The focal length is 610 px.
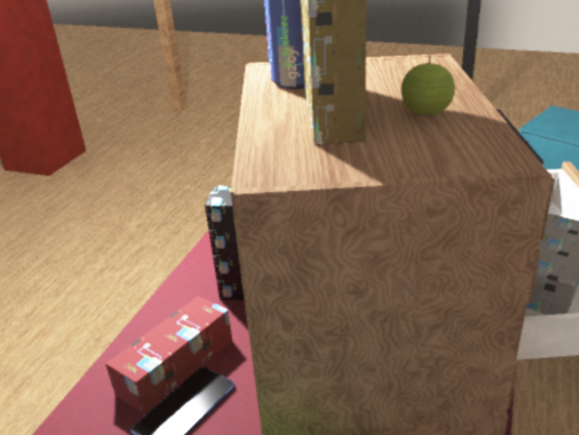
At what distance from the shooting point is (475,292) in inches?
25.32

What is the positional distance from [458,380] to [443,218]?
0.765 ft

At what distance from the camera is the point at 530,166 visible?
592 mm

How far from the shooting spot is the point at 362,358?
2.257 feet

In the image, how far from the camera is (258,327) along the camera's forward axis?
66.0 centimetres

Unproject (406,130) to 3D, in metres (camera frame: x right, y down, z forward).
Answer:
(0.132, -0.098, 0.683)

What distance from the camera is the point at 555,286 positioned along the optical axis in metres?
0.755

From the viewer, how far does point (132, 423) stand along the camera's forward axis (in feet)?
3.003

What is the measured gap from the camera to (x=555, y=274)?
76.3cm

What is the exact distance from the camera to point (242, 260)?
621 millimetres

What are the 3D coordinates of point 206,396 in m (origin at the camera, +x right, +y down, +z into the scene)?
(-0.128, 0.277, 0.939)

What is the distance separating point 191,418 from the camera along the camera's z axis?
0.905 meters

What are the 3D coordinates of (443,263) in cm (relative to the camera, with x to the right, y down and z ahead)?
(16.0, 4.8, 62.2)
